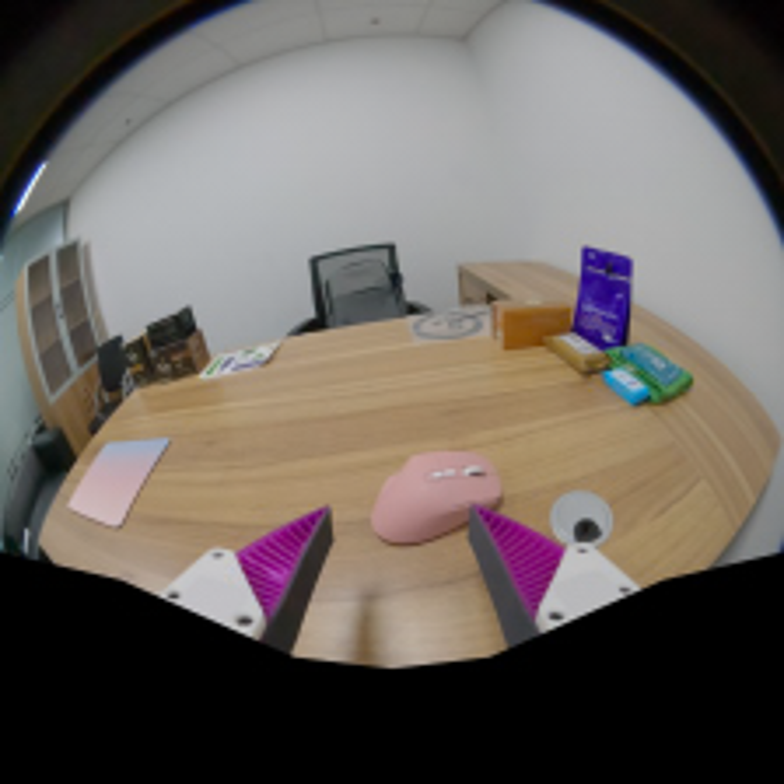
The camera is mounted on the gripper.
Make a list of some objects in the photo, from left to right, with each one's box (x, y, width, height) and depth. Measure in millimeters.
paper sheet: [200, 343, 80, 35]; 681 mm
black mesh office chair: [287, 245, 143, 91]; 1279 mm
pink computer mouse: [371, 452, 129, 90]; 241 mm
paper sheet: [410, 304, 80, 39]; 682 mm
orange box: [490, 301, 52, 39]; 515 mm
orange box: [500, 304, 74, 46]; 510 mm
purple snack pouch: [570, 248, 64, 102]; 450 mm
blue small packet: [602, 368, 49, 38]; 365 mm

